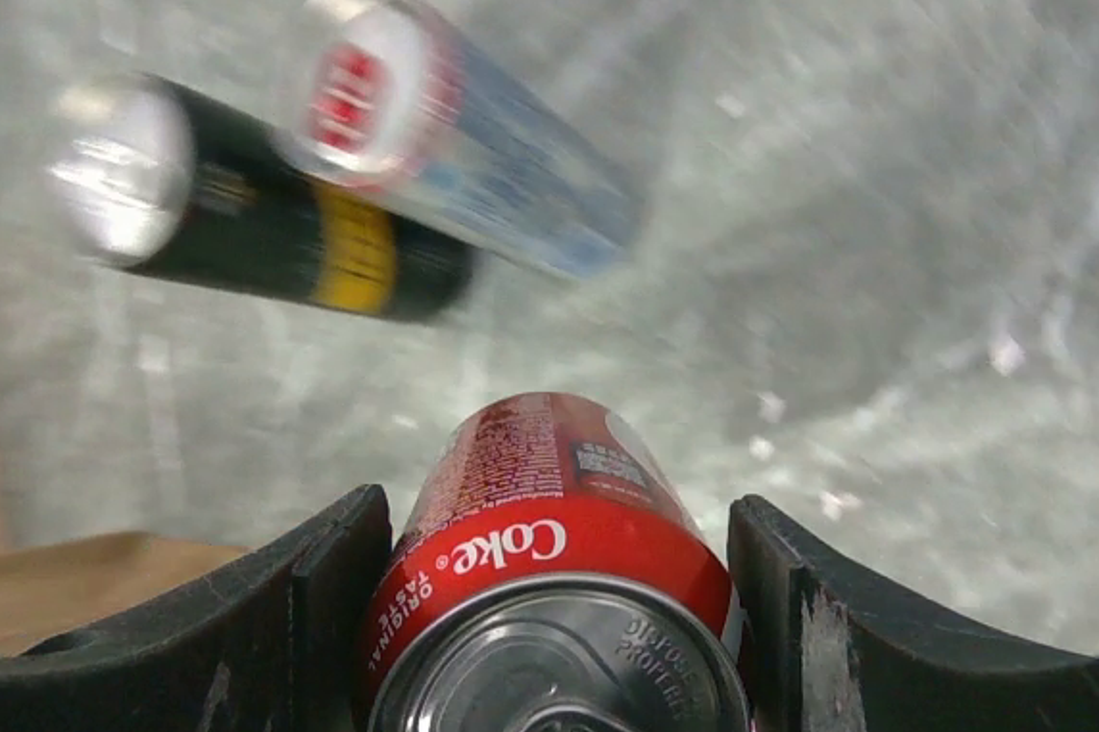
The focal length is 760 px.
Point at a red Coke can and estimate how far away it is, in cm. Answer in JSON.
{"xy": [556, 715], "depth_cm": 9.7}
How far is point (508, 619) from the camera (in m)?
0.099
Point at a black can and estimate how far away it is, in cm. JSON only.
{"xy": [171, 183], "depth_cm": 20.1}
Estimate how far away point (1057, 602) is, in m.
0.236
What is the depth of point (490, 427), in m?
0.150
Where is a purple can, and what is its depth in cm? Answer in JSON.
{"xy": [398, 114], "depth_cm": 18.4}
